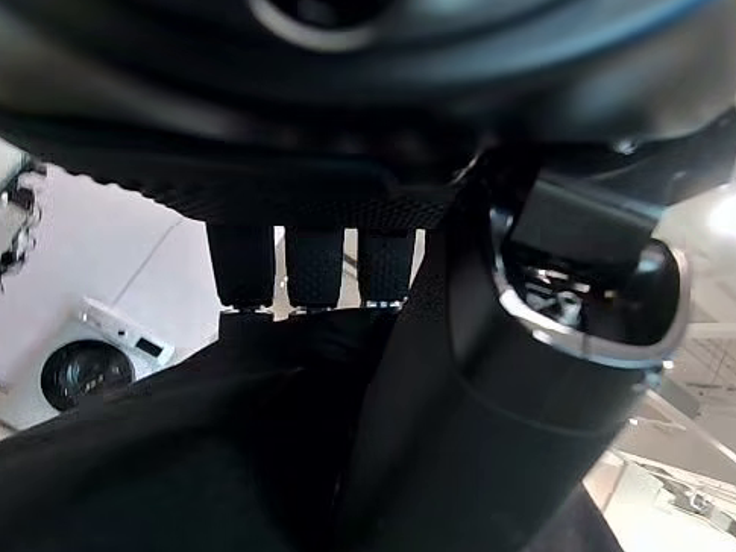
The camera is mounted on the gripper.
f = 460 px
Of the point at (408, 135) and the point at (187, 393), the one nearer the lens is the point at (408, 135).
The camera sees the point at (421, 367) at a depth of 7 centimeters.
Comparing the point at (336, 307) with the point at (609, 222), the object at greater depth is the point at (336, 307).
